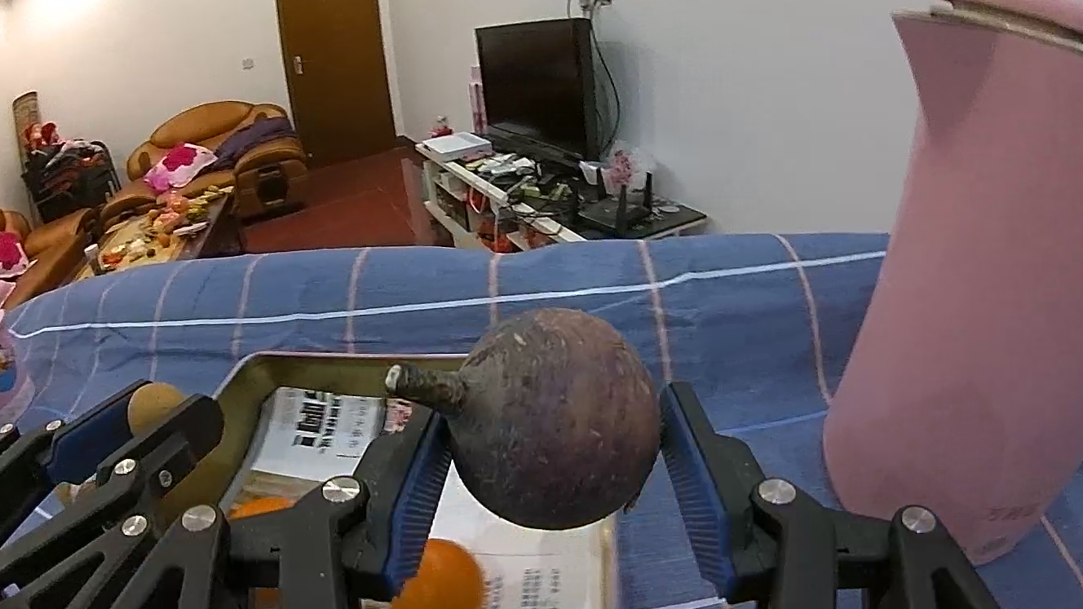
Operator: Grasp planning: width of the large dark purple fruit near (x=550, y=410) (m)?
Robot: 0.042m
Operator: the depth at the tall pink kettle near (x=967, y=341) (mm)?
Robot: 119mm
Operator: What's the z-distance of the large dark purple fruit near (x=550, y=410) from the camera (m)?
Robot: 0.088m
